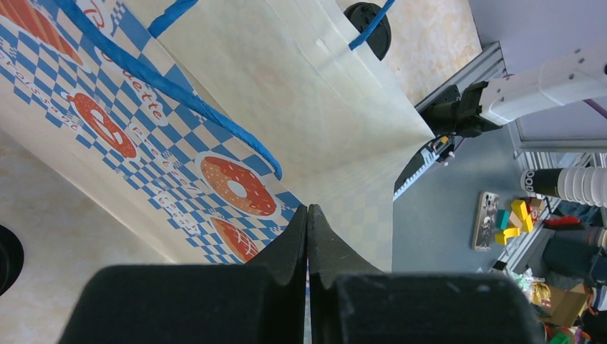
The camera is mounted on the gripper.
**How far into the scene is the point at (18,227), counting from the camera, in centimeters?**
34.0 cm

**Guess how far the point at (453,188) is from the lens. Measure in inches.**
28.3 in

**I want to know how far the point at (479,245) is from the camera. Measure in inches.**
30.7 in

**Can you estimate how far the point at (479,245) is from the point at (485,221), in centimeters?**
6.3 cm

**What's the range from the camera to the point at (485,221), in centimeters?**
78.6 cm

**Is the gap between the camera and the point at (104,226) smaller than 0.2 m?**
no

